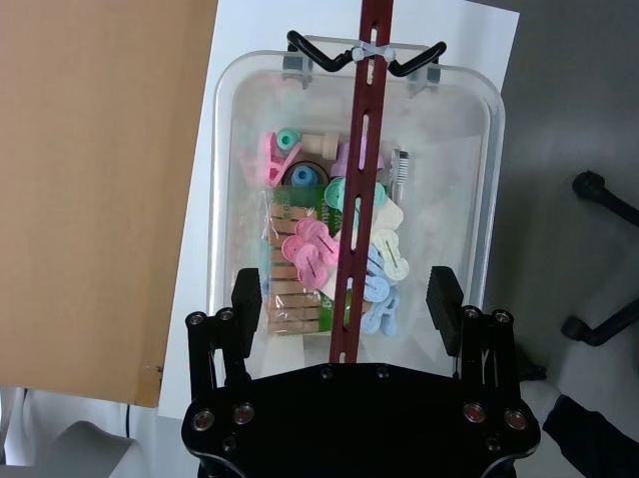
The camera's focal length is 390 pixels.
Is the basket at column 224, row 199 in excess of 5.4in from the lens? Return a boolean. true
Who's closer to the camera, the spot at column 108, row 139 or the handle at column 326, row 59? the handle at column 326, row 59
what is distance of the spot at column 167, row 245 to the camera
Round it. 18in
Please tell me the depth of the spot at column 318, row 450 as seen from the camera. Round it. 4in
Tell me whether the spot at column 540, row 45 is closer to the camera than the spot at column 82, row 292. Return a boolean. false
